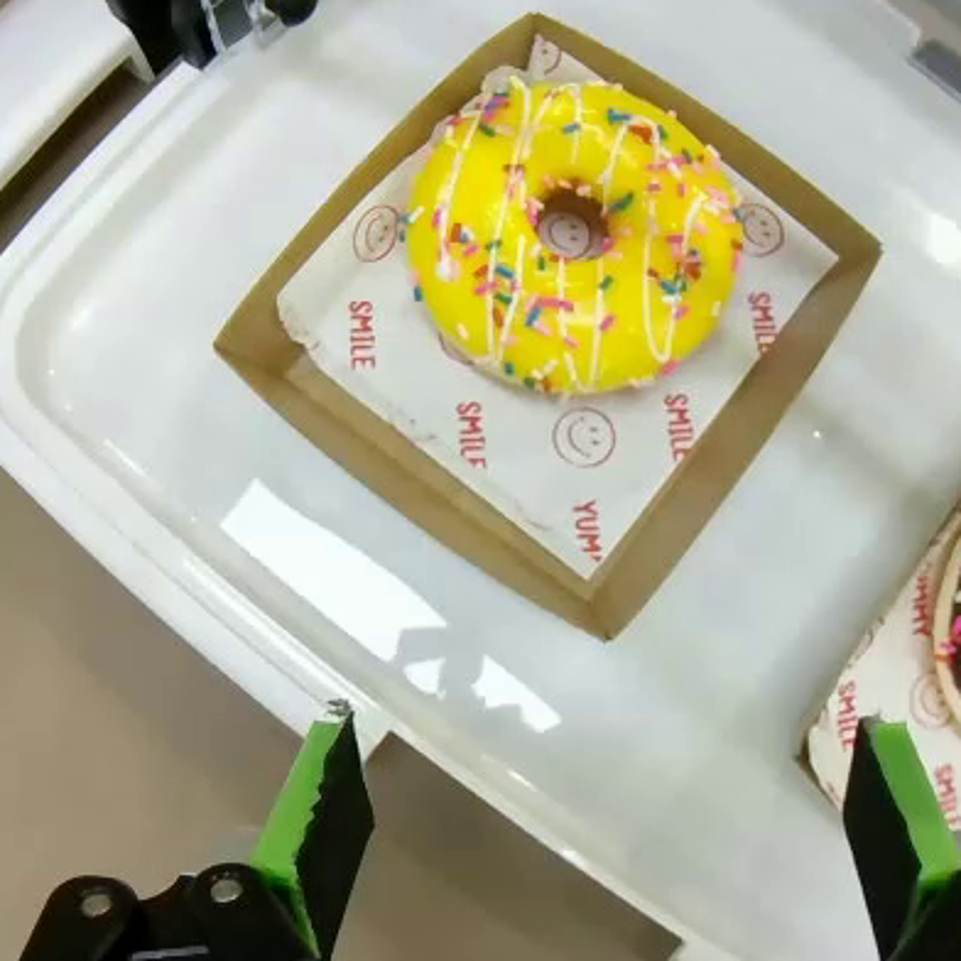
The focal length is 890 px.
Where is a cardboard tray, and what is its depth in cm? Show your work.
Location: (604, 599)
Edge pixels: (361, 164), (752, 457)
Size in the image = √((752 - 361)² + (457 - 164)²) = 489 px
Real size ≈ 13.5 cm
Depth = focal length · real size / size in the image = 890 · 13.5 / 489 = 24.6 cm
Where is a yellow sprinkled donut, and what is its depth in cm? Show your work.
Location: (572, 226)
Edge pixels: (407, 229), (740, 247)
Size in the image = √((740 - 407)² + (247 - 229)²) = 333 px
Real size ≈ 9.1 cm
Depth = focal length · real size / size in the image = 890 · 9.1 / 333 = 24.3 cm
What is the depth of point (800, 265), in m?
0.256
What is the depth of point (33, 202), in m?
0.249
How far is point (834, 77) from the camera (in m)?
0.283
